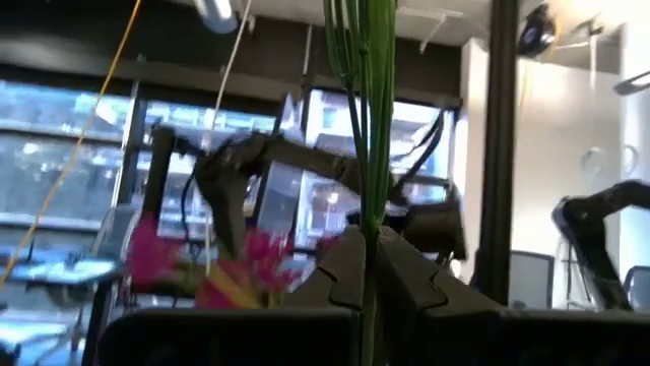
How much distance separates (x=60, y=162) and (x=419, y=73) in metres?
3.469

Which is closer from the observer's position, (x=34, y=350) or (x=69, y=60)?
(x=34, y=350)

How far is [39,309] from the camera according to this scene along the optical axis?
87.12 inches

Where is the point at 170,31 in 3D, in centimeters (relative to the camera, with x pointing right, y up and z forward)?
(-149.0, 146.8, 308.0)

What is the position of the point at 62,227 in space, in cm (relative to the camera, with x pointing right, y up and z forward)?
(-231.0, -35.4, 283.1)

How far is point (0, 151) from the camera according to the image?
2.861 metres

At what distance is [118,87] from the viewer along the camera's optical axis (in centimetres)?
299.4

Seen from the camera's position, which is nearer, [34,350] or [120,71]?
[34,350]

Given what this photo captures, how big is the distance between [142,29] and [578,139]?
4144mm

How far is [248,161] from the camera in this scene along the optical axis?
489 mm

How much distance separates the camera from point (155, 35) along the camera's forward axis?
306.5 centimetres

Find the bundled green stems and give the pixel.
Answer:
[368, 207]

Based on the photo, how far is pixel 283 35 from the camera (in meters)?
3.192

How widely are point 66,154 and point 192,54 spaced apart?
4.716 ft

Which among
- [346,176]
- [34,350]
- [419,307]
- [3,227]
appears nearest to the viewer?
[419,307]

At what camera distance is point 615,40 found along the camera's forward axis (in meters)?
2.874

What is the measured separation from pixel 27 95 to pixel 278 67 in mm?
2269

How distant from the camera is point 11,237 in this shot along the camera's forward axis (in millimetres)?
2777
